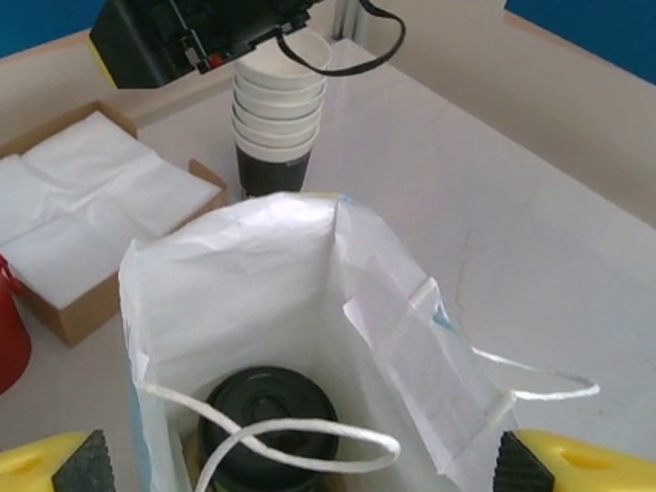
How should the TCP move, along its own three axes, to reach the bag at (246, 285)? 2.9 cm to the left, 10.2 cm down, 22.8 cm forward
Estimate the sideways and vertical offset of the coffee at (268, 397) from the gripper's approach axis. 1.8 cm to the left, 18.7 cm down
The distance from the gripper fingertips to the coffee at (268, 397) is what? 29.9 cm
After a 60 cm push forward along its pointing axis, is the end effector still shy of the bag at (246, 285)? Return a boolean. false
